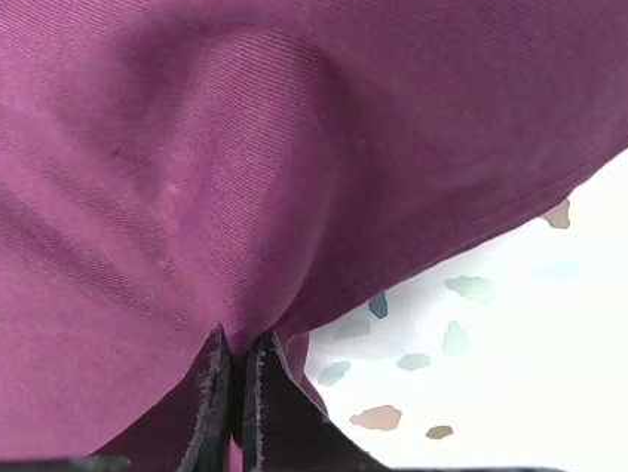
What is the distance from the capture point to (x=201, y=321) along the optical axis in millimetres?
146

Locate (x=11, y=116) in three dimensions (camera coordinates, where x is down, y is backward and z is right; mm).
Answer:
(-29, -134, -73)

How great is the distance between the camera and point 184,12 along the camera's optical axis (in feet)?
0.368

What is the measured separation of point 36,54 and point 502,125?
102 millimetres

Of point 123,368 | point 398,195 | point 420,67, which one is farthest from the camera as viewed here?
point 123,368

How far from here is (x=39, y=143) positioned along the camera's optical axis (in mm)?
137

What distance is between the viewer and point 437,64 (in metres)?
0.116

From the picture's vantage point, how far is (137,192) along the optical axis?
0.139 meters

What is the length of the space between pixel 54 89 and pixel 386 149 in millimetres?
75

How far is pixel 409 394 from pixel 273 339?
0.089 meters

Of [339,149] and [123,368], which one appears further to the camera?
[123,368]

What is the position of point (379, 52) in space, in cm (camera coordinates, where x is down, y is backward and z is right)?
(-3.6, -11.4, 1.3)

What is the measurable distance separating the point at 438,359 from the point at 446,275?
0.033 m

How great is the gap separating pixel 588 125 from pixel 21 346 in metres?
0.165

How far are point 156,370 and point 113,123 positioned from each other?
2.83 inches

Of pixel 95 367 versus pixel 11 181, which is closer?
pixel 11 181

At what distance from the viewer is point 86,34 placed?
0.118 m

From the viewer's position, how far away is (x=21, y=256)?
0.506ft

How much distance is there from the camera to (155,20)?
4.49 inches

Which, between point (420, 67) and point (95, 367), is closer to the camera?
point (420, 67)

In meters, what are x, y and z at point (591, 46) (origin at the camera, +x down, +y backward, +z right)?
(-0.037, -0.117, 0.054)

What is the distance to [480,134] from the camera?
12.7cm

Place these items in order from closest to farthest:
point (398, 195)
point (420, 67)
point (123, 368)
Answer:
1. point (420, 67)
2. point (398, 195)
3. point (123, 368)
